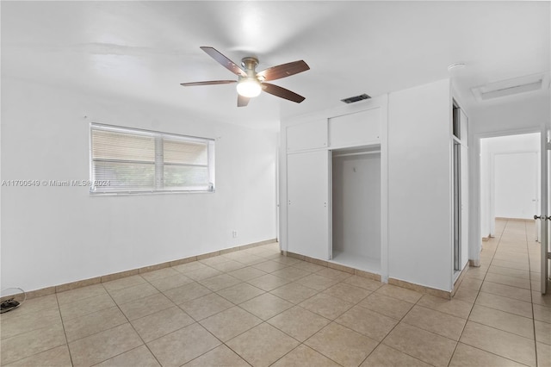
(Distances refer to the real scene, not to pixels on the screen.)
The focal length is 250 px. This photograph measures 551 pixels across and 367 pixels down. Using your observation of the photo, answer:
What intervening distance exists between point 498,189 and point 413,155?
324 inches

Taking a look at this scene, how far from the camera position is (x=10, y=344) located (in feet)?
7.33

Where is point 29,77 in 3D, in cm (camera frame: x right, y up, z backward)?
(-292, 125, -300)

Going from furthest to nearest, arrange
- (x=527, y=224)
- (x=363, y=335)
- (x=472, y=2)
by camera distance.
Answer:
(x=527, y=224)
(x=363, y=335)
(x=472, y=2)

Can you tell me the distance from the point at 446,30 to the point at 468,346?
104 inches

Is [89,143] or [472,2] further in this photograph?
[89,143]

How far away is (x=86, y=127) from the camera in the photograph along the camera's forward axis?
3.55 meters

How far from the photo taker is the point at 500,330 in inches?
93.7

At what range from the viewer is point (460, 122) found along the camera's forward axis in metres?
3.66

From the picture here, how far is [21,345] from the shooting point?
2.21 m

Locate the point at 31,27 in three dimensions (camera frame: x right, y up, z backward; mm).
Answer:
(-1967, 1252, -2037)

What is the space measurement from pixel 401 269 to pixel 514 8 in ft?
9.46

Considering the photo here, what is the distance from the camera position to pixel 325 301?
3.02m

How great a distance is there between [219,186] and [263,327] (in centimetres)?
310

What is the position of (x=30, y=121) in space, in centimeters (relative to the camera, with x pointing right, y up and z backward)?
(-304, 77, -313)

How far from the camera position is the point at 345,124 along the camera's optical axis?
406 centimetres

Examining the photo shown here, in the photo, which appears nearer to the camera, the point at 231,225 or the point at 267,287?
the point at 267,287

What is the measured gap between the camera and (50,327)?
98.0 inches

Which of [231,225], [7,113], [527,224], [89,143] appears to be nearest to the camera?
[7,113]

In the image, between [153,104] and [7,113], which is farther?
[153,104]

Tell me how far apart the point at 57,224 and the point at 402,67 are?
15.2 feet

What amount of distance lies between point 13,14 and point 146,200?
2707mm

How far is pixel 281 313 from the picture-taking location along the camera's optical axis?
273 centimetres
